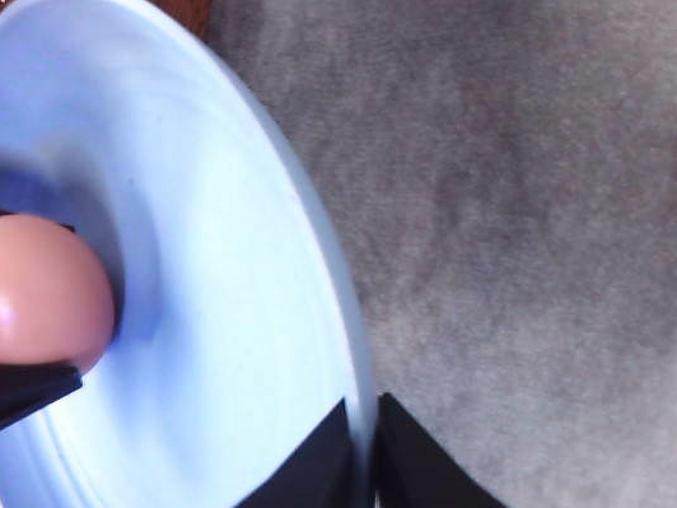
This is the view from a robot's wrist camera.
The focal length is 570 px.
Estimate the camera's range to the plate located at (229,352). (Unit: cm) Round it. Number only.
16

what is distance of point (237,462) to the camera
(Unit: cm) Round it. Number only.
16

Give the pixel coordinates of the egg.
(28,293)

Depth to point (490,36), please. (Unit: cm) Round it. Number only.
20

